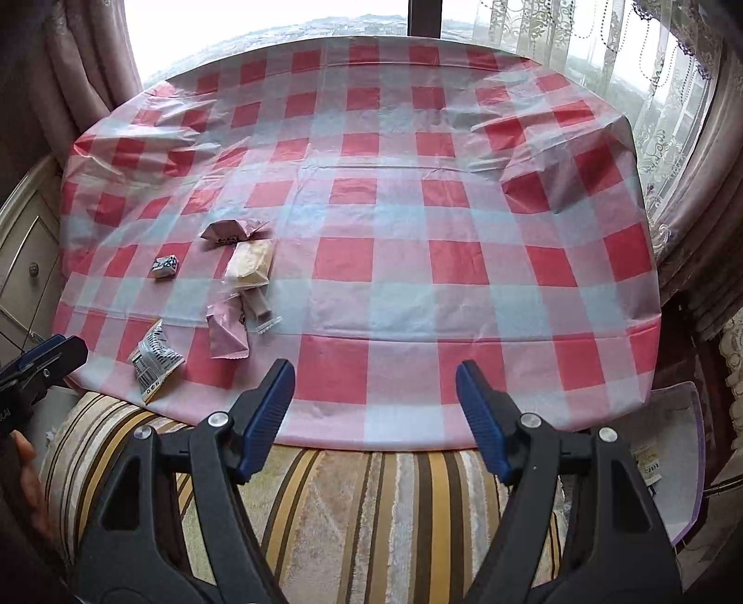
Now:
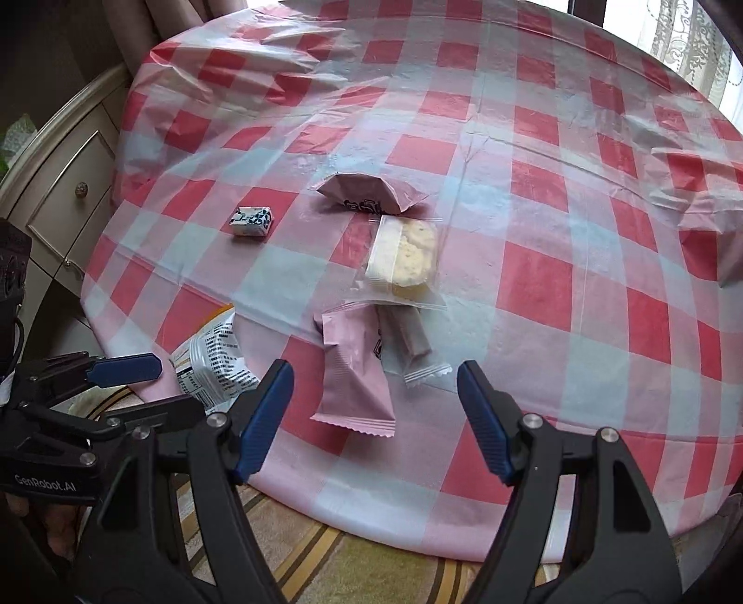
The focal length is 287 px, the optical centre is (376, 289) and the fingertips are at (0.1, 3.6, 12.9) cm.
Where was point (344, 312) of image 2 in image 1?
[218, 301]
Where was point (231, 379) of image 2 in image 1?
[164, 356]
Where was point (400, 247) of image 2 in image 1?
[245, 257]
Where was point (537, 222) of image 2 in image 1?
[345, 218]
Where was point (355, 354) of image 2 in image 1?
[223, 318]
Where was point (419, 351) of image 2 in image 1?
[261, 312]
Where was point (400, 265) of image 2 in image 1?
[243, 266]
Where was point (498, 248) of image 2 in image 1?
[314, 243]
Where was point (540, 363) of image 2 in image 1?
[346, 305]
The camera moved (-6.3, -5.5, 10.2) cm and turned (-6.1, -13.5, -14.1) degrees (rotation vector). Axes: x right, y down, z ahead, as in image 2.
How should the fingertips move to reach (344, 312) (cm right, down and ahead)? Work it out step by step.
Match in image 1: (218, 301)
Lens distortion: large, but it mostly cancels out here
Corrected for the turn = (218, 301) rotated by (6.1, 13.5, 14.1) degrees = (301, 243)
Shift in y = 243 - 312 = -69 px
Pixels from centre = 243 - 289 = -46 px
Depth = (focal length * move down - pixels from centre * move ahead) / shift = (287 * (-5.5) - (-46) * 10.2) / (-69) = (-1578.5 - (-469.2)) / (-69) = -1109.3 / (-69) = 16.1 cm
Right of the camera = (x - centre x) * depth / focal length = (344 - 376) * 16.1 / 287 = -1.8 cm
Down from the camera = (y - centre y) * depth / focal length = (312 - 289) * 16.1 / 287 = 1.3 cm
From the fingertips = (right, down, depth) - fingertips = (-1.8, 1.3, 16.1) - (0.1, 3.6, 12.9) = (-1.9, -2.3, 3.2) cm
Would the fingertips close on that exact spot? no
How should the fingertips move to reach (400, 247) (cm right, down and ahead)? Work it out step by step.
Match in image 1: (245, 257)
Lens distortion: too large to triangulate
Depth ≈ 16.4 cm
Right of the camera = (x - centre x) * depth / focal length = (400 - 376) * 16.4 / 287 = 1.4 cm
Down from the camera = (y - centre y) * depth / focal length = (247 - 289) * 16.4 / 287 = -2.4 cm
From the fingertips = (right, down, depth) - fingertips = (1.4, -2.4, 16.4) - (0.1, 3.6, 12.9) = (1.3, -6.0, 3.5) cm
Would the fingertips close on that exact spot? no
